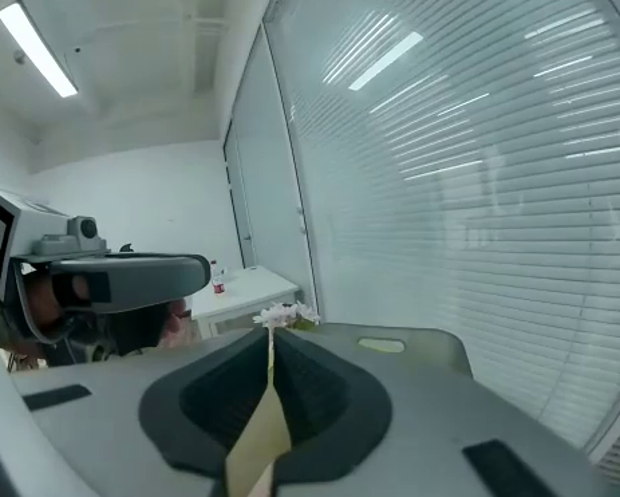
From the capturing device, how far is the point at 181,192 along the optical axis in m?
2.408

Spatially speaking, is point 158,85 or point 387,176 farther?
point 158,85

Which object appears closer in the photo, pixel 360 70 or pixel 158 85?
pixel 360 70

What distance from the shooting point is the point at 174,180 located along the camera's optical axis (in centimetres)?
234.5

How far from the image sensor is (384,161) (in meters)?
0.527

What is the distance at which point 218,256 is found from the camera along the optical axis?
8.971ft

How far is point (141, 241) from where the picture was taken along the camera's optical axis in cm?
219.4

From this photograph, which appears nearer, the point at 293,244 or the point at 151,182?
the point at 293,244

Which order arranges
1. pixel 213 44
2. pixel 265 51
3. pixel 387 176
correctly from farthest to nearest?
pixel 213 44, pixel 265 51, pixel 387 176

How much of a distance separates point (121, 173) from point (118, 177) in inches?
2.78

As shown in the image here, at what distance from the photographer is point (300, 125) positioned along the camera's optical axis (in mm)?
816

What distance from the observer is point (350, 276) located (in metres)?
0.785

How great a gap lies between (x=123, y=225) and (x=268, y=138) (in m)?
2.505

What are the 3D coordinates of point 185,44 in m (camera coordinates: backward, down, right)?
(-1.356, -2.347, -1.325)

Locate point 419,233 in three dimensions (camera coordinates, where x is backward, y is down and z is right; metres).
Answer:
(-0.499, -0.033, 0.279)

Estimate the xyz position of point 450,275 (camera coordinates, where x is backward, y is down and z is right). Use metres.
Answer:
(-0.450, 0.068, 0.334)

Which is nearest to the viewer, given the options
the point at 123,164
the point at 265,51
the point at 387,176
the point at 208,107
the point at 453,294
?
the point at 453,294

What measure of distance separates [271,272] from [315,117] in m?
1.167

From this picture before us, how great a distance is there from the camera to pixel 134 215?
83.38 inches

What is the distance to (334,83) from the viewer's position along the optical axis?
0.576 m

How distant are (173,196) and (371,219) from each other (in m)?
2.786

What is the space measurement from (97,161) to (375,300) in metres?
3.654

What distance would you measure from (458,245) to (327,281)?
1.948ft
